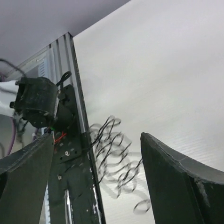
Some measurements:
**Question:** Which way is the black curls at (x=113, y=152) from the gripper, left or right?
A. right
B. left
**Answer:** A

